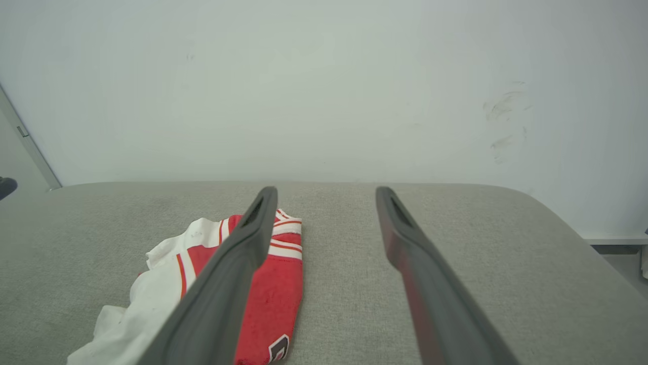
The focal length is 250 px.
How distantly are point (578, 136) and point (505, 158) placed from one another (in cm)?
16.8

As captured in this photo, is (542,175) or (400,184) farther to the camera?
(542,175)

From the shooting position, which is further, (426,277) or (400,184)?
(400,184)

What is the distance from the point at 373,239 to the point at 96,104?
834mm

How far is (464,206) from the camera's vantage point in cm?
40.7

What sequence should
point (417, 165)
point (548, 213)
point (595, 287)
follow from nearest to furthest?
point (595, 287), point (548, 213), point (417, 165)

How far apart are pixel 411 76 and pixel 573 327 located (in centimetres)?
50.2

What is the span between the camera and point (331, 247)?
0.327m

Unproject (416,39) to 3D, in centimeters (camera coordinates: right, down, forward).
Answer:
(19.9, -29.8, 52.0)

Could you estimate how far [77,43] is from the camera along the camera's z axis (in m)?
0.599

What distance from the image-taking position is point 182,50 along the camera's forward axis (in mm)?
583

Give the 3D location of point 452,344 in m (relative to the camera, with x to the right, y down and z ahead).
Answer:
(0.029, 0.037, 0.054)

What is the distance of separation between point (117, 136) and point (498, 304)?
0.950 m

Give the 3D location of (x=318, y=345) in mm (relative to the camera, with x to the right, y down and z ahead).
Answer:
(-4, 153, 224)

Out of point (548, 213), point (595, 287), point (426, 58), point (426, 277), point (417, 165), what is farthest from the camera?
point (417, 165)

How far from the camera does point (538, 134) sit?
22.60 inches

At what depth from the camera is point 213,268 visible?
0.068 m

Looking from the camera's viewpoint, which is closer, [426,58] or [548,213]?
[548,213]

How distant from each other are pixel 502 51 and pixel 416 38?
0.606ft

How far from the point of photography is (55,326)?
24.8 centimetres

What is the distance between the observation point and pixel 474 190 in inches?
18.21

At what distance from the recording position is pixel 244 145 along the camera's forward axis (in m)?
0.676

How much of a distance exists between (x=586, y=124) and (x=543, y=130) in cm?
9.8
